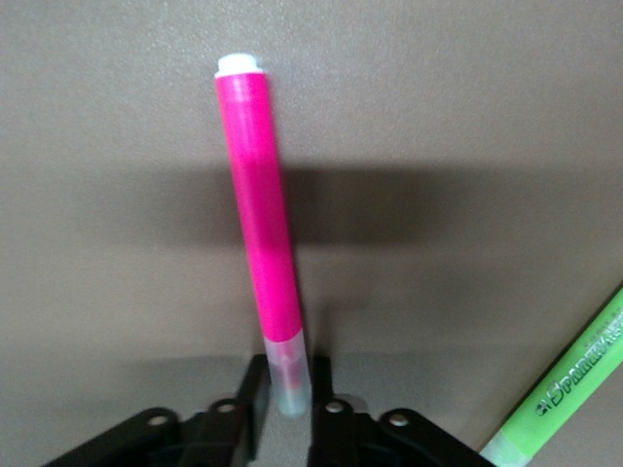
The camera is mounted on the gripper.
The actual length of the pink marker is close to 13 centimetres.
